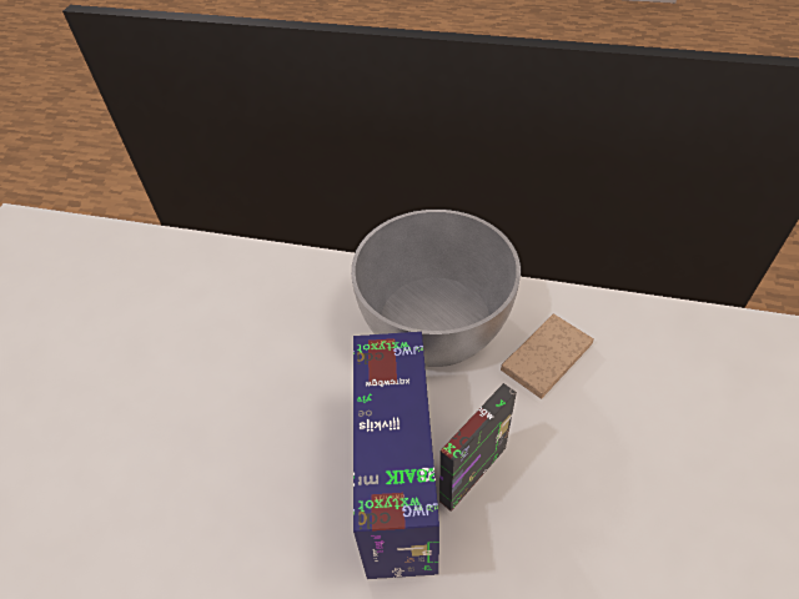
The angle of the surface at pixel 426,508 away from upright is 90°.
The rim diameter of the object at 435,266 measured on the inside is 15.0cm.
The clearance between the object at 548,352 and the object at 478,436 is 6.2cm.
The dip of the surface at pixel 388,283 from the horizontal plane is 66°.
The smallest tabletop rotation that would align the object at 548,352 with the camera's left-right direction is 46°.
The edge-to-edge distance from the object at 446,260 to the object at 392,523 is 1.4cm.
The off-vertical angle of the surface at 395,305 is 90°.
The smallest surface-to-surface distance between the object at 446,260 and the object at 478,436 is 6.6cm.
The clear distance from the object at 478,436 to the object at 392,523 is 0.6cm.
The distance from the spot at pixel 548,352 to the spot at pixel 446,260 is 14.8cm.
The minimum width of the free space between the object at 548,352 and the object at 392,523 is 8.0cm.
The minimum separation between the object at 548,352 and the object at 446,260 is 2.3cm.
